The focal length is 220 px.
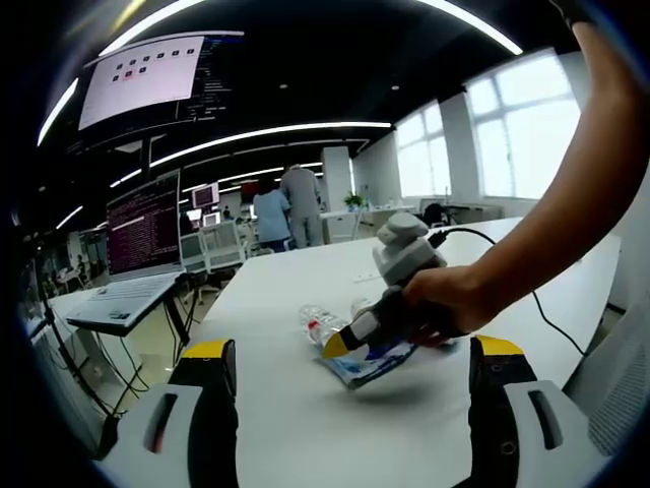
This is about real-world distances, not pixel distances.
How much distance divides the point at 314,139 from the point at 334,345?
5541 mm

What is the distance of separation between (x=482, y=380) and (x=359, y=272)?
25.95 inches

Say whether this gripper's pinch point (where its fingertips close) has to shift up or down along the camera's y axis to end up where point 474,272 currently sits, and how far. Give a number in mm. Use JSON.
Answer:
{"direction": "up", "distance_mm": 31}

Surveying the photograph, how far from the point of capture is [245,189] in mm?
3022

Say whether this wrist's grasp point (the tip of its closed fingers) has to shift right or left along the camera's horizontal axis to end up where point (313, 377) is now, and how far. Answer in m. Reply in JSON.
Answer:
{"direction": "left", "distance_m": 0.048}

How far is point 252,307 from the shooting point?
1.759 feet

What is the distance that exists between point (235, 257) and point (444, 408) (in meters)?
2.51

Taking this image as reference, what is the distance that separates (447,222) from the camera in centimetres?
290.3

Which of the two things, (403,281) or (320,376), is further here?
(320,376)

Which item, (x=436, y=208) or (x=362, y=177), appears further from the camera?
(x=362, y=177)

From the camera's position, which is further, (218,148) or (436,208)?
(218,148)

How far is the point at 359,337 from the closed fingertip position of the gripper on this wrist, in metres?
0.10

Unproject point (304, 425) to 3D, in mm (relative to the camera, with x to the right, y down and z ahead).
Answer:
(-52, 213, 197)

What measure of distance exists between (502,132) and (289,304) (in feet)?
9.86

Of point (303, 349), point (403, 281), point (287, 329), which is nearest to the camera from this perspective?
point (403, 281)

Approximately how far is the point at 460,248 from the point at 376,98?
3.59m

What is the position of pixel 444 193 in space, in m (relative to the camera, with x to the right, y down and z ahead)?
(1.687, -0.990, 3.360)

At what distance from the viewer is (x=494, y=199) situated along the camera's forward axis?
90.96 inches

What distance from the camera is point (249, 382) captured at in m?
0.27

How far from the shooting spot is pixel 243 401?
23.0 cm

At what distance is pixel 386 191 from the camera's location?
517.4 centimetres

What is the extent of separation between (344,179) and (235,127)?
10.145 feet

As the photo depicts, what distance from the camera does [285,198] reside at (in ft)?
8.67

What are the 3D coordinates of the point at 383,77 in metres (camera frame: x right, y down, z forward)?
(0.559, -2.623, 2.452)

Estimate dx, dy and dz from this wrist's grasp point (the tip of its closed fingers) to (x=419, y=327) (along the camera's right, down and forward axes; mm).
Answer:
(88, 38, 105)

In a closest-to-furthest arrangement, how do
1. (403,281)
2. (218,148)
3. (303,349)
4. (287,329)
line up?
(403,281)
(303,349)
(287,329)
(218,148)

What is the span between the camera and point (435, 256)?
0.708 feet
